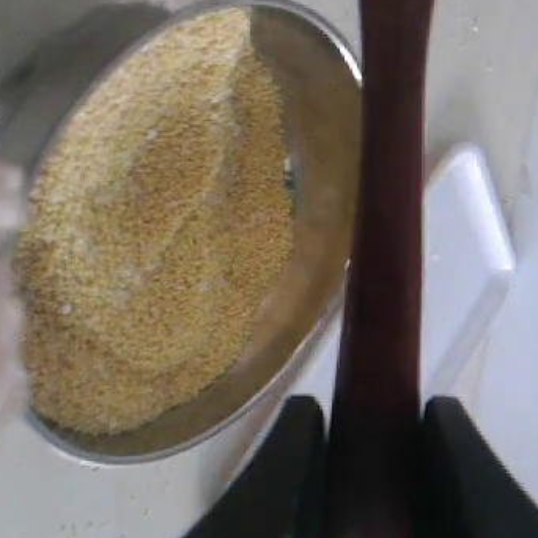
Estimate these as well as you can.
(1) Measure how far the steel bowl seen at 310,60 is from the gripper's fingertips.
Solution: 5.9 inches.
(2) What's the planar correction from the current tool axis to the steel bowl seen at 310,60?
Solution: 0.7 inches to the left; 1.7 inches up.
